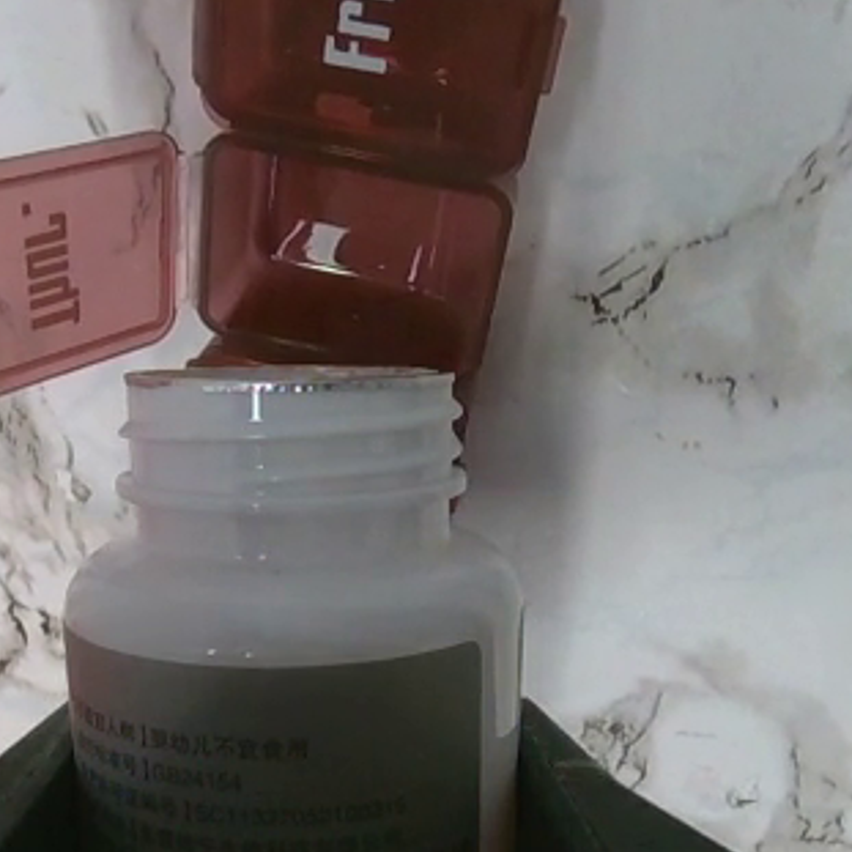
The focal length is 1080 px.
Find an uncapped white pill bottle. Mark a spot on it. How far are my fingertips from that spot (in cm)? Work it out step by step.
Where the fingertips would meet: at (311, 710), depth ≈ 14.9 cm
Uncapped white pill bottle: at (291, 562), depth ≈ 10.1 cm
Ahead = object depth - fingertip depth = 10.1 - 14.9 = -4.8 cm
Right of the fingertips ≈ 0.0 cm
Down from the fingertips ≈ -2.0 cm
Straight-line distance = sqrt(ahead^2 + right^2 + down^2) = sqrt((-4.8)^2 + 0.0^2 + (-2.0)^2) = 5.2 cm
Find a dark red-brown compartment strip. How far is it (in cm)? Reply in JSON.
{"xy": [357, 247], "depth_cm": 13.3}
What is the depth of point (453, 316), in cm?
13.7
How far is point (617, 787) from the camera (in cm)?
10.1
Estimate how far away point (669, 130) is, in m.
0.14
